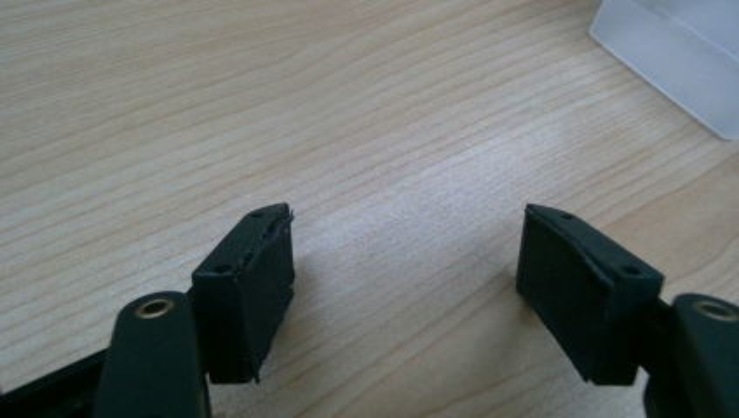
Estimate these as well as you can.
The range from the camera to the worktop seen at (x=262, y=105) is 0.141 m.
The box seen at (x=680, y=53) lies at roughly 0.135 m from the camera.
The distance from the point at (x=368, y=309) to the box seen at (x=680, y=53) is 0.143 m.
